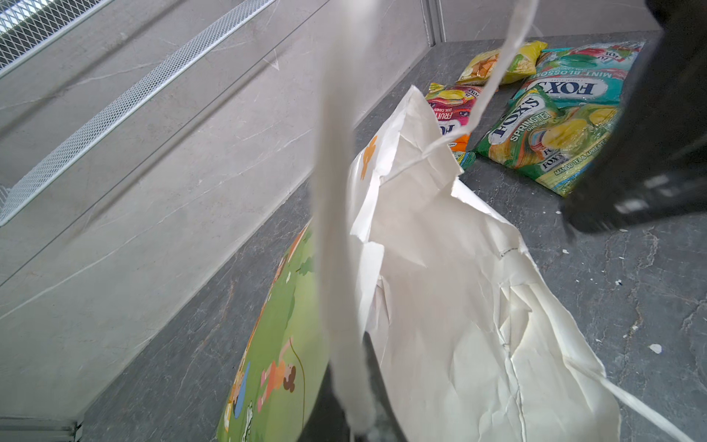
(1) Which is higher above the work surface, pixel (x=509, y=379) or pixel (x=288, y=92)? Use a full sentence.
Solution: The one that's higher is pixel (x=288, y=92).
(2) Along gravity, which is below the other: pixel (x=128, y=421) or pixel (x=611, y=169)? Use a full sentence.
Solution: The one that's lower is pixel (x=128, y=421).
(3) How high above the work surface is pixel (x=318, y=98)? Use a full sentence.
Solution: Relative to the work surface, the height of pixel (x=318, y=98) is 9.6 centimetres.
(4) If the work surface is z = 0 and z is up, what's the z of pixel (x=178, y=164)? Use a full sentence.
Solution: Measured up from the work surface, pixel (x=178, y=164) is at 18.5 centimetres.
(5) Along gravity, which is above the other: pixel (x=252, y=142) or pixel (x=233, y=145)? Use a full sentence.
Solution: The one that's higher is pixel (x=233, y=145).
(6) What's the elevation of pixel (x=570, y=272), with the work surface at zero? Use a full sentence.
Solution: Relative to the work surface, the height of pixel (x=570, y=272) is 0.0 centimetres.
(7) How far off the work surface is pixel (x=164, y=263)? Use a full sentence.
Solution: Pixel (x=164, y=263) is 7.6 centimetres above the work surface.
